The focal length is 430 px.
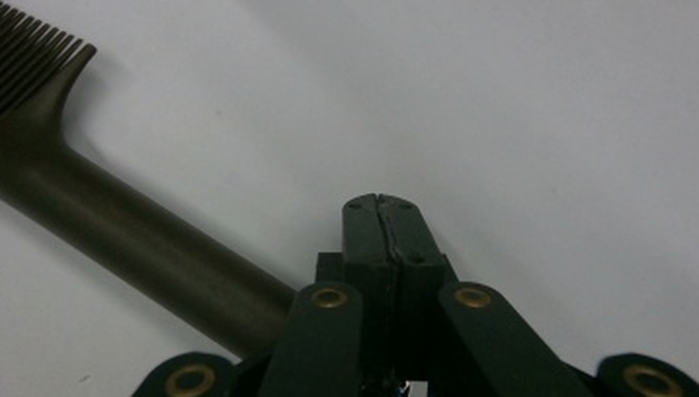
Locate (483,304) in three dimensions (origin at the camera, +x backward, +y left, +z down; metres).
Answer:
(-0.069, -0.022, 0.017)

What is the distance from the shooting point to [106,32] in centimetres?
12.3

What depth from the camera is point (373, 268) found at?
75mm

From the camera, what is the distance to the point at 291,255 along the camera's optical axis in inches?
4.33

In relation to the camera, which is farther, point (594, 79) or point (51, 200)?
point (594, 79)

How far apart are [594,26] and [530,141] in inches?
1.99

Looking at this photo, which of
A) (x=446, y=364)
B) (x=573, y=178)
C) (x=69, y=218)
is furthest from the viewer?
(x=573, y=178)

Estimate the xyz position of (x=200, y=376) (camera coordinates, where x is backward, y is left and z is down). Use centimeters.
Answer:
(-5.5, 2.0, 2.4)

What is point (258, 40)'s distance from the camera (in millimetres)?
127

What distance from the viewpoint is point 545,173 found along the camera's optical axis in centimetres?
12.4

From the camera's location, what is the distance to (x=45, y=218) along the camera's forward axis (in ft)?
0.327

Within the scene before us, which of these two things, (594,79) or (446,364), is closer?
(446,364)

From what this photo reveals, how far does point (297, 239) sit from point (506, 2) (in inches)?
4.08

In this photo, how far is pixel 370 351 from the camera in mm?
77

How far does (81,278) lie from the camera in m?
0.103

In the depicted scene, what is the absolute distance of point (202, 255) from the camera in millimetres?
84

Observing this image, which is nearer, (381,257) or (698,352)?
(381,257)

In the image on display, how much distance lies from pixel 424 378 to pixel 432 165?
62 millimetres

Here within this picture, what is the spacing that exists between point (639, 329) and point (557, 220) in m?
0.035

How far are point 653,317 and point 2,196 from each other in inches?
6.56

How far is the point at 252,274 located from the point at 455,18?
10.4 centimetres

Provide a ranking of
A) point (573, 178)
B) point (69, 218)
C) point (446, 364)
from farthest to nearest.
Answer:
1. point (573, 178)
2. point (69, 218)
3. point (446, 364)

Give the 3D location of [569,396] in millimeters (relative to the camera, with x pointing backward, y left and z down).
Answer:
(-49, -25, 23)
